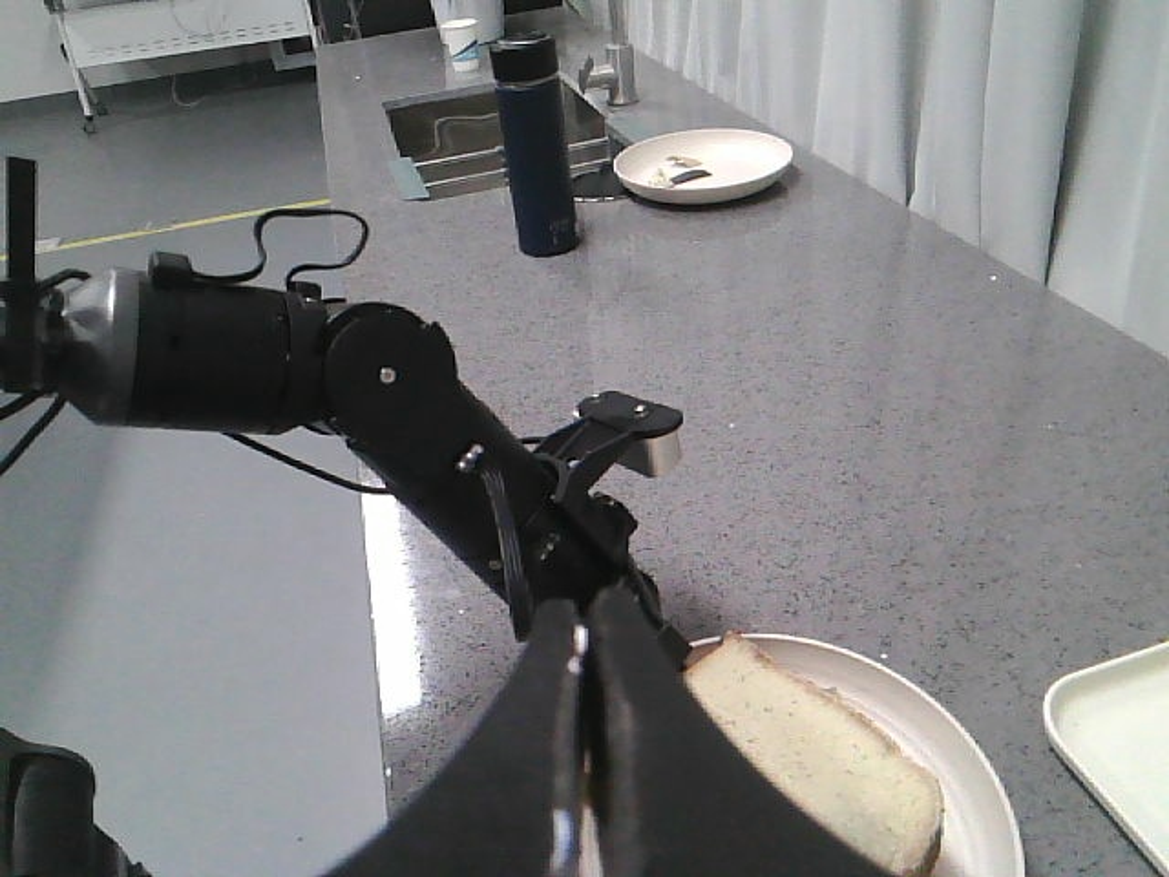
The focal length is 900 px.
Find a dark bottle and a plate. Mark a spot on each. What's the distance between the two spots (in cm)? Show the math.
Dark bottle: at (543, 148), depth ≈ 93.3 cm
Plate: at (968, 770), depth ≈ 41.0 cm
Offset across the image ≈ 48.6 cm
Depth offset = 93.3 − 41.0 = 52.3 cm
Total distance = √(offset across the image² + depth offset²) = √(48.6² + 52.3²) = 71.4 cm
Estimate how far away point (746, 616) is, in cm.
52.7
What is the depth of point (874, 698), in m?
0.452
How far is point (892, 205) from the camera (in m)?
1.024
